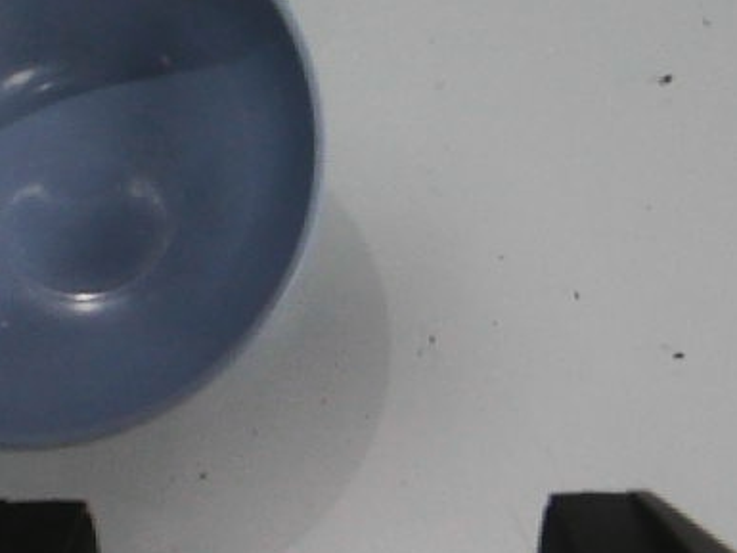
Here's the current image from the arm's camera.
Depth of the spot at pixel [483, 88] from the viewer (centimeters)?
29.0 centimeters or so.

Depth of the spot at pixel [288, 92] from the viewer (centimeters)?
23.9 centimeters or so.

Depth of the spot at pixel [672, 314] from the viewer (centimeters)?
28.3 centimeters or so.

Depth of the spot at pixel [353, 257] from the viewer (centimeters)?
27.8 centimeters or so.

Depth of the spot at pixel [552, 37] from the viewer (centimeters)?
29.5 centimeters or so.

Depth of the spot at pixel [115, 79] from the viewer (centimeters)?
27.7 centimeters or so.

